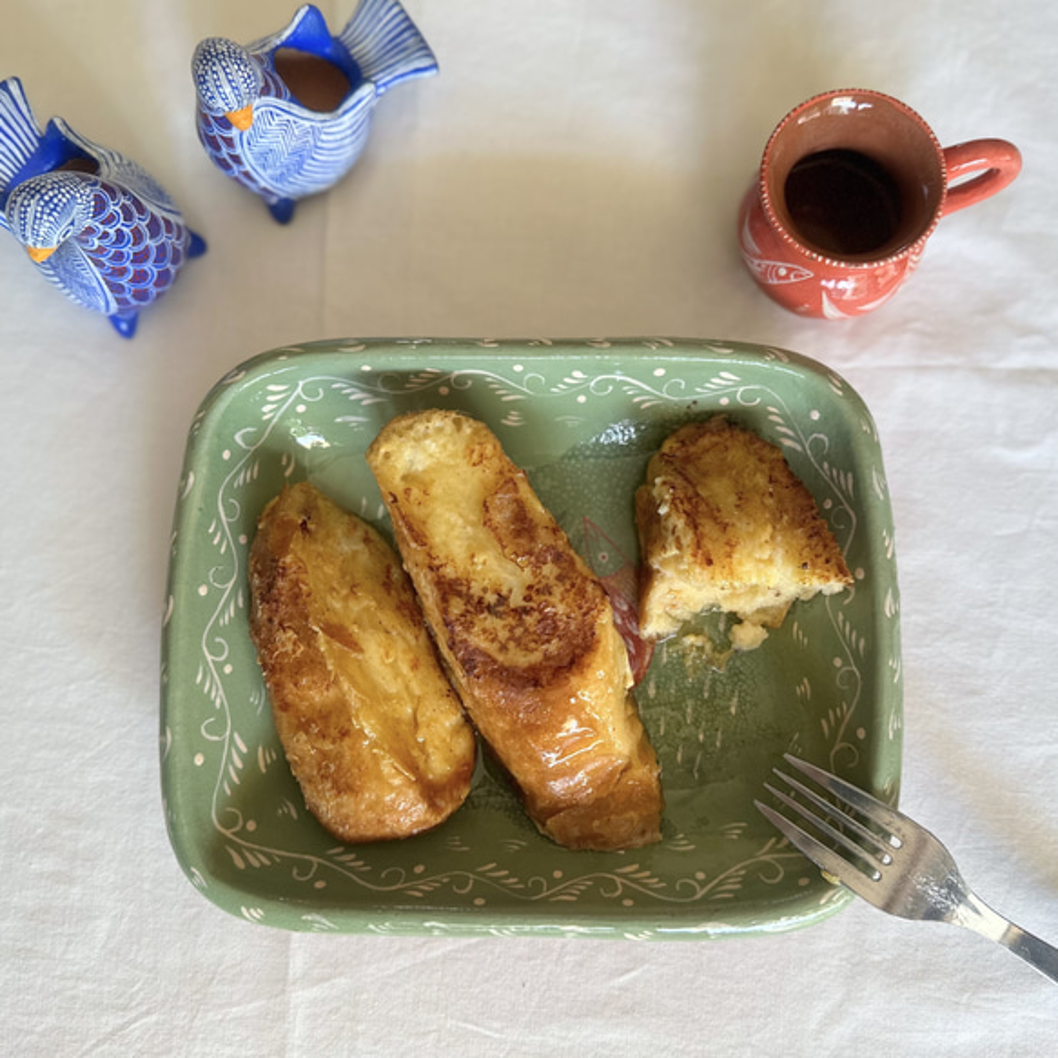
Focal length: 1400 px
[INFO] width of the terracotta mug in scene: 3 inches.
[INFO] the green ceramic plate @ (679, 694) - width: 9 inches.
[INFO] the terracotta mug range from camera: 17 inches.
